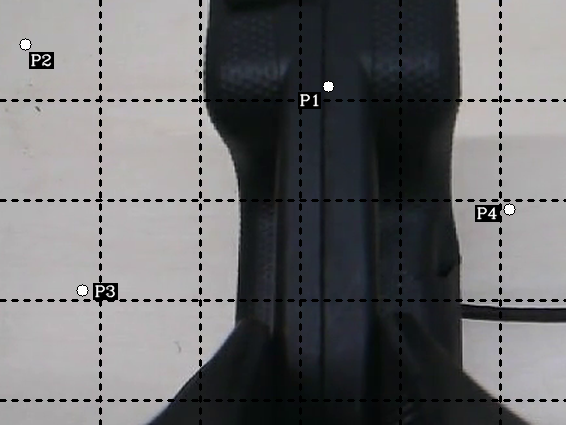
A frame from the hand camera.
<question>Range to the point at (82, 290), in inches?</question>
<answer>around 15.0 inches</answer>
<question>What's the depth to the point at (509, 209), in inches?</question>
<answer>around 13.2 inches</answer>
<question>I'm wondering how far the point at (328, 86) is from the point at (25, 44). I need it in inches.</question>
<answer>around 15.2 inches</answer>
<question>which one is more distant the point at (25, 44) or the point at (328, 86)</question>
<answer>the point at (25, 44)</answer>
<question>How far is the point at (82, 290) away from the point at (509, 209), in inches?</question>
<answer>around 9.7 inches</answer>
